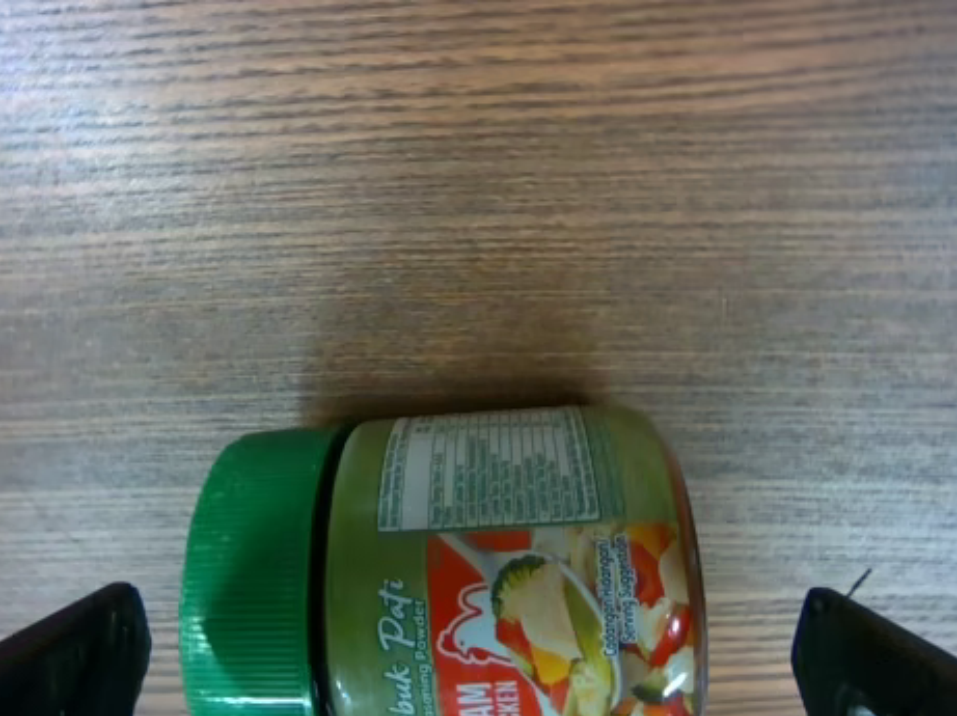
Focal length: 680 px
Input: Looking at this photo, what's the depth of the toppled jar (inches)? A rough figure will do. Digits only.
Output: 4
